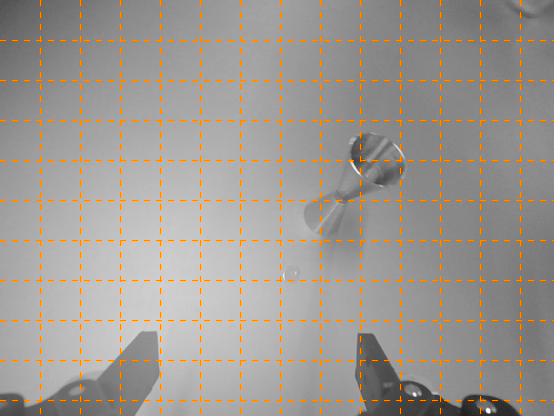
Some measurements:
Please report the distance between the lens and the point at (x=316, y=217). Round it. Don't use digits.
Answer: Thirty-four centimetres.
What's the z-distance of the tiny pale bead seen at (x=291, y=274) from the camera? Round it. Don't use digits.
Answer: Thirty-two centimetres.
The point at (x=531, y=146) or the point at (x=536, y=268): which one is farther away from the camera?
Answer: The point at (x=531, y=146).
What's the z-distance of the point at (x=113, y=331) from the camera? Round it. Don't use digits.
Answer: Twenty-six centimetres.
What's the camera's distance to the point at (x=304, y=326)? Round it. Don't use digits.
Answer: Thirty centimetres.
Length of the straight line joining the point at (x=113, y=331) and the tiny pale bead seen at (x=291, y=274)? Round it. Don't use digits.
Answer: Sixteen centimetres.
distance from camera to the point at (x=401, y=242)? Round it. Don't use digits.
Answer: Thirty-six centimetres.
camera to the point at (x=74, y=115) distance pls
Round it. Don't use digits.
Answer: Thirty-three centimetres.
